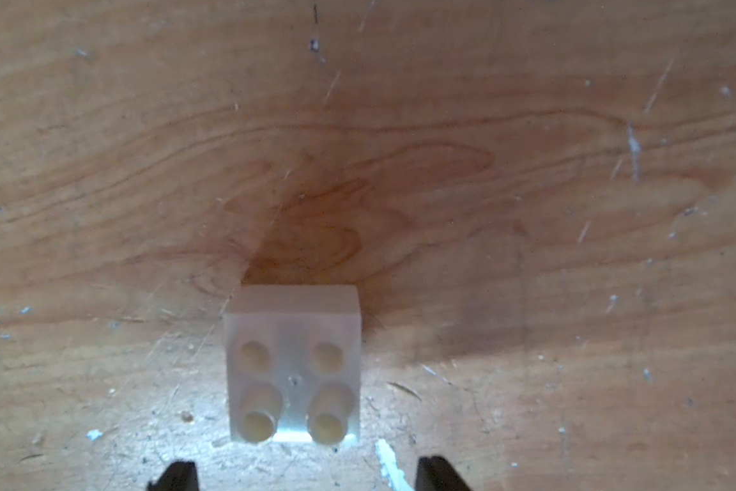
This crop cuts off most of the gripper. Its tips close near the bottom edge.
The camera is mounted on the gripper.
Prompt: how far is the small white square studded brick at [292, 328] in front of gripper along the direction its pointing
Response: 17 millimeters

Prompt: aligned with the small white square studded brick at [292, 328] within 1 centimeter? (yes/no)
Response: no

